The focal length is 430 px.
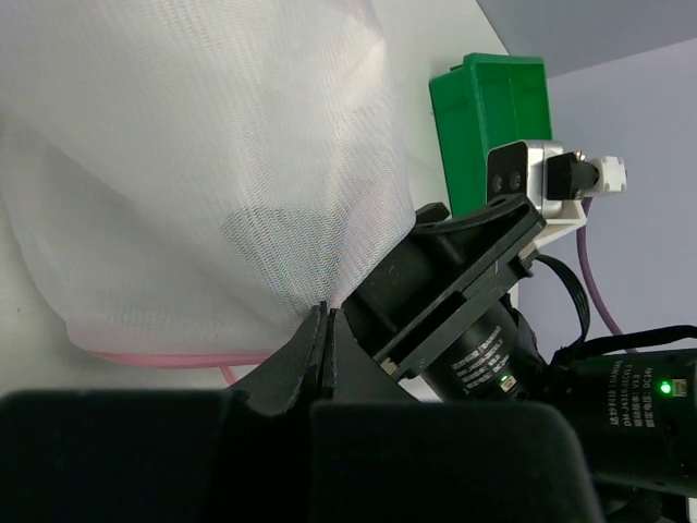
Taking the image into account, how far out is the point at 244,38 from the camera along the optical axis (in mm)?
147

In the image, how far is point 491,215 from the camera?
17.2cm

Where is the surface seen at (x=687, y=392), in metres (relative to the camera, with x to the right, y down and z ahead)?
(0.128, 0.048, 0.158)

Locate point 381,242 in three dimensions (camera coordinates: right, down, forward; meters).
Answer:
(0.014, -0.009, 0.169)

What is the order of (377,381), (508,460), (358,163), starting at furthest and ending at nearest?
(358,163), (377,381), (508,460)

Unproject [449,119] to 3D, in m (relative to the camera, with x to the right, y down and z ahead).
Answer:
(0.125, -0.178, 0.521)

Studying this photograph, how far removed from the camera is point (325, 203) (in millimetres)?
163

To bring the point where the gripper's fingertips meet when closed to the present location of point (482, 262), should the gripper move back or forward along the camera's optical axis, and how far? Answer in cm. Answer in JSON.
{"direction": "forward", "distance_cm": 2.1}

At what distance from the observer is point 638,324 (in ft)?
2.333

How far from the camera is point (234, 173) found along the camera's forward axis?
0.493 feet

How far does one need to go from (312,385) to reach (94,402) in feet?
0.169

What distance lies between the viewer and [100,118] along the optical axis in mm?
152

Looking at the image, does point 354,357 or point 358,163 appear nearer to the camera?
point 354,357

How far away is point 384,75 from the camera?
17.3 cm

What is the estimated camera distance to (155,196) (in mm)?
156

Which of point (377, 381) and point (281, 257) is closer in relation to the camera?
point (377, 381)

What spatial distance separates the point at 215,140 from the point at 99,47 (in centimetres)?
5.0

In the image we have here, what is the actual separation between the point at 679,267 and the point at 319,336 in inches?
31.30

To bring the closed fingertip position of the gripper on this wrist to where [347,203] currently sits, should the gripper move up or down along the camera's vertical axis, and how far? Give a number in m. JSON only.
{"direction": "up", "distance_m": 0.041}

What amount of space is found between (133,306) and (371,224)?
0.358ft

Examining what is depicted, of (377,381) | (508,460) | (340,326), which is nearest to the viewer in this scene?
(508,460)

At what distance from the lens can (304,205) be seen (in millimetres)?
160

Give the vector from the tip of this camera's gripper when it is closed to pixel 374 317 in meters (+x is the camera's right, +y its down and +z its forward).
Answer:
(0.017, 0.004, 0.027)

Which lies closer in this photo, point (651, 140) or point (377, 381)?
point (377, 381)

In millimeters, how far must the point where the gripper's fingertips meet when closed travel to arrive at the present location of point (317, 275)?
18

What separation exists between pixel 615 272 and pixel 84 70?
824mm
